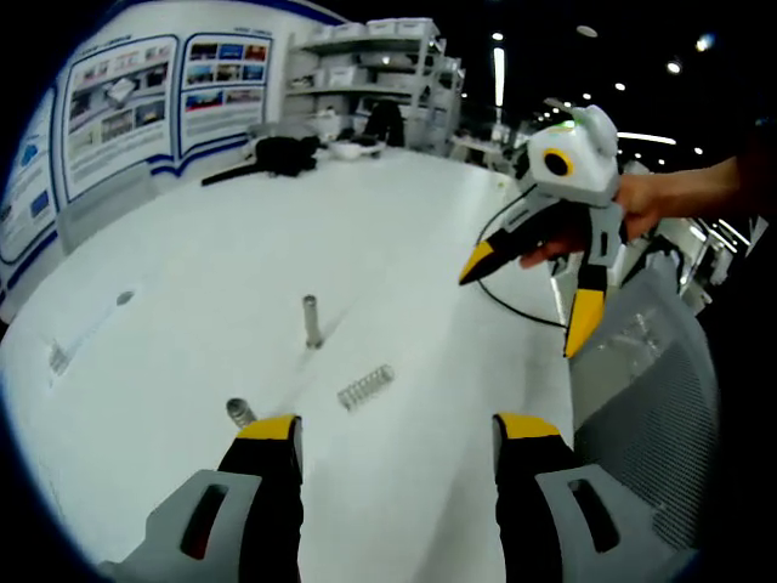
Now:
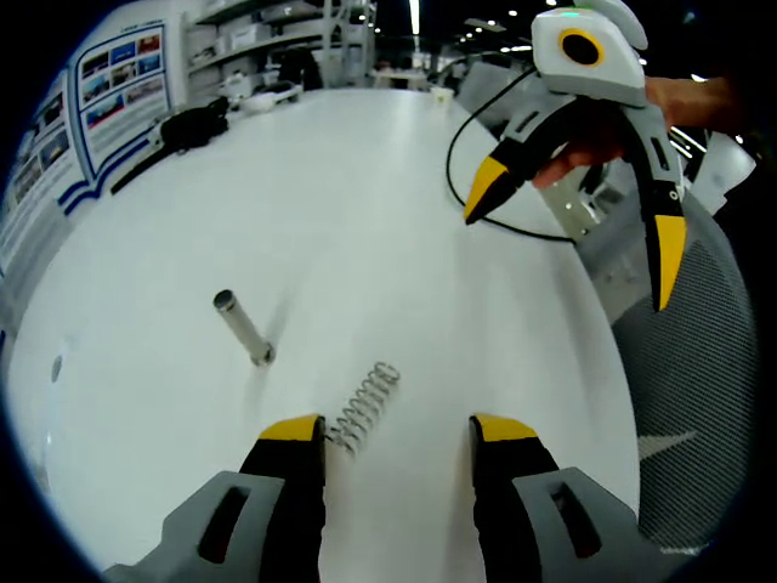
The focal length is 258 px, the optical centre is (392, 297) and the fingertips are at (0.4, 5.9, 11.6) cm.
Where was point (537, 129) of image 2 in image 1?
[523, 223]
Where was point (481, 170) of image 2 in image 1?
[476, 250]
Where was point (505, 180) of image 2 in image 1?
[491, 258]
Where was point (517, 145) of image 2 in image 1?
[506, 234]
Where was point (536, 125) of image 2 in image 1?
[523, 220]
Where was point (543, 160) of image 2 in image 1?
[528, 247]
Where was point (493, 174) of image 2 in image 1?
[483, 253]
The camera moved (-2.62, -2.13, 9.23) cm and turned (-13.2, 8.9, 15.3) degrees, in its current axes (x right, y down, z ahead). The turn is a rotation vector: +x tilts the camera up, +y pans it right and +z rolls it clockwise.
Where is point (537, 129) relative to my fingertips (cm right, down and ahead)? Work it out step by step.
In image 1: (523, 223)
Lens distortion: too large to triangulate
Depth by eye ≈ 12.3 cm
Right of the camera ≈ 9.5 cm
Down from the camera ≈ -11.0 cm
From the fingertips = (right, down, depth) - fingertips = (9.5, -11.0, 12.3) - (0.4, 5.9, 11.6) = (9.1, -16.9, 0.7) cm
Is that point where the fingertips would close? no
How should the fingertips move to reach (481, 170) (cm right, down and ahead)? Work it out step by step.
In image 1: (476, 250)
Lens distortion: too large to triangulate
Depth by eye ≈ 15.0 cm
Right of the camera ≈ 5.9 cm
Down from the camera ≈ -8.4 cm
From the fingertips = (right, down, depth) - fingertips = (5.9, -8.4, 15.0) - (0.4, 5.9, 11.6) = (5.5, -14.3, 3.4) cm
Is that point where the fingertips would close? no
